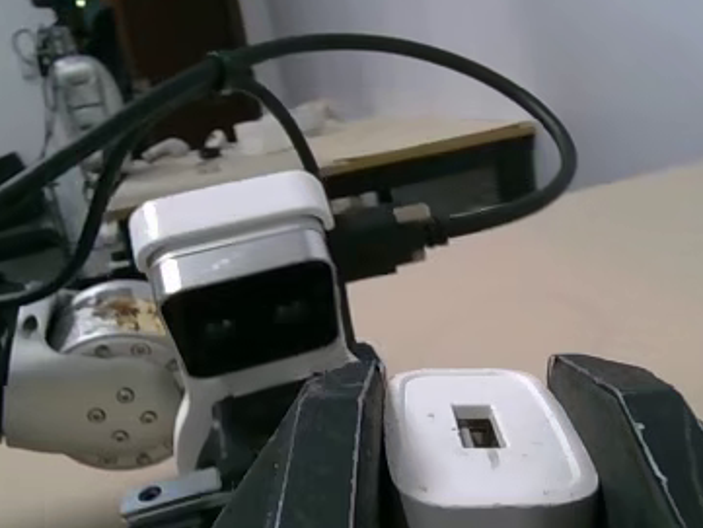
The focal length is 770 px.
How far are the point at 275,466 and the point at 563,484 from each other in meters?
0.028

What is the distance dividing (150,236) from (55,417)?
4.96 inches

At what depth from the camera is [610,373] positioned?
8.6 centimetres

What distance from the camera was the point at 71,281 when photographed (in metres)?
0.280

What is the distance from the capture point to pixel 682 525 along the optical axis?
0.194ft

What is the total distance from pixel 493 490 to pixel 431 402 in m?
0.019

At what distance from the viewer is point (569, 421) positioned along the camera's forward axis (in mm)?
86

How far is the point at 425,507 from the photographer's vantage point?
0.235ft

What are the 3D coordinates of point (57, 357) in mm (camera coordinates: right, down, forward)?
(-101, 33, 273)

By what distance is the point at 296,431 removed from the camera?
0.244 ft

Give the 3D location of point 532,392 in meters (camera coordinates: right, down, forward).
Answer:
(0.022, 0.016, 0.093)

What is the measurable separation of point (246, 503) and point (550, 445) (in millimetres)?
33

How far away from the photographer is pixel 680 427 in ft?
0.231

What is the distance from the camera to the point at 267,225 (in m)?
0.186

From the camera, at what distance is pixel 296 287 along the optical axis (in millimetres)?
184

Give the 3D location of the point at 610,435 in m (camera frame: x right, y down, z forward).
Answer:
(0.026, 0.017, 0.074)

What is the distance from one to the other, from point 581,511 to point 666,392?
0.051 feet

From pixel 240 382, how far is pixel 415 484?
0.422 feet
